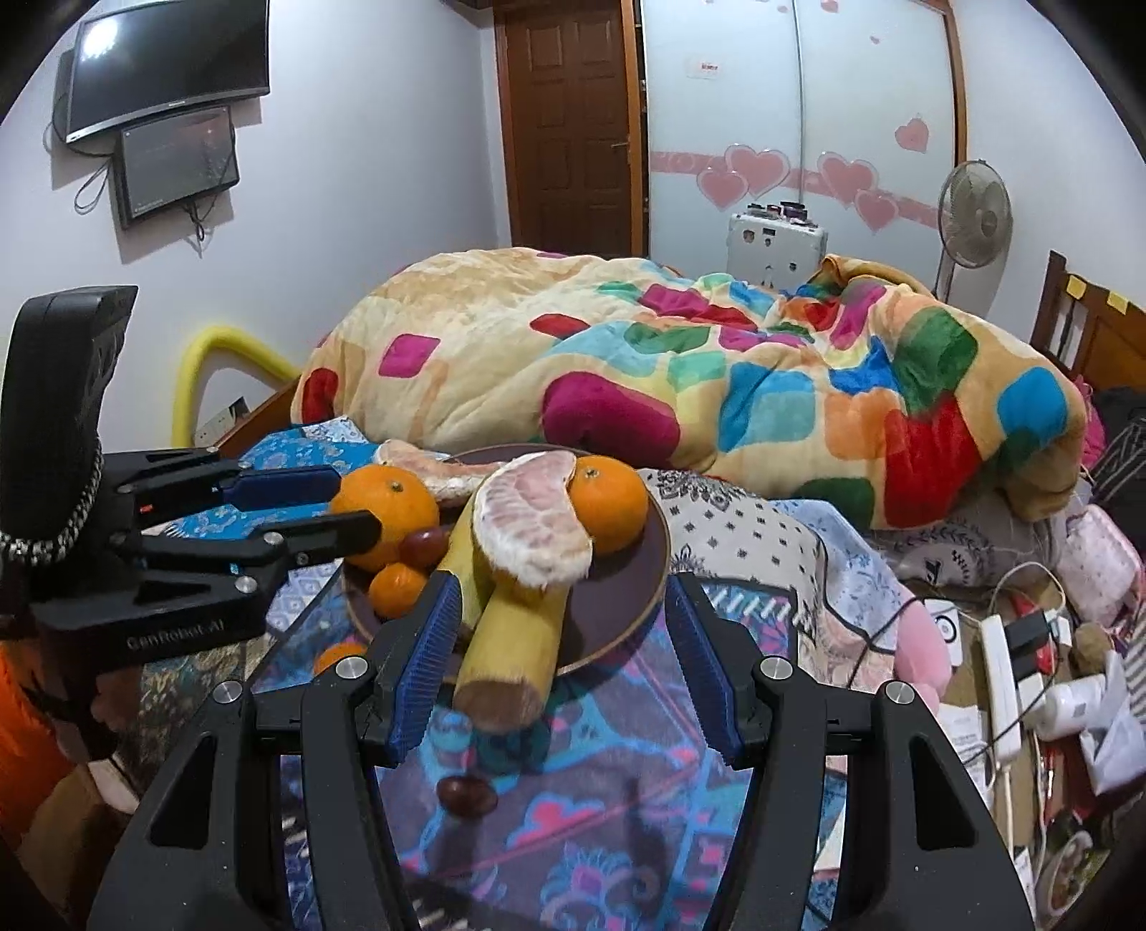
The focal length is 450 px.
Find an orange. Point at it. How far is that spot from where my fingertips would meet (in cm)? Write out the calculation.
Where the fingertips would meet: pixel (563, 598), depth ~ 12.9 cm
Orange: pixel (607, 489), depth ~ 23.7 cm
Ahead = object depth - fingertip depth = 23.7 - 12.9 = 10.8 cm
Right of the fingertips ~ 2.4 cm
Down from the fingertips ~ -2.9 cm
Distance = sqrt(ahead**2 + right**2 + down**2) = sqrt(10.8**2 + 2.4**2 + (-2.9)**2) = 11.4 cm
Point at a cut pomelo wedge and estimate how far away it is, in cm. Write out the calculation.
Location: (531, 535)
Opposite edges: (474, 533), (576, 514)
Span in the image = sqrt((576 - 474)**2 + (533 - 514)**2) = 104 px
Real span ~ 4.6 cm
Depth = focal length * real span / span in the image = 450 * 4.6 / 104 = 19.9 cm
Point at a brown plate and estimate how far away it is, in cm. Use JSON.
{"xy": [622, 589], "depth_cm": 22.9}
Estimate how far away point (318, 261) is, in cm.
132.3
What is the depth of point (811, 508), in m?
0.394
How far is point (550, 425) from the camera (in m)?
0.482
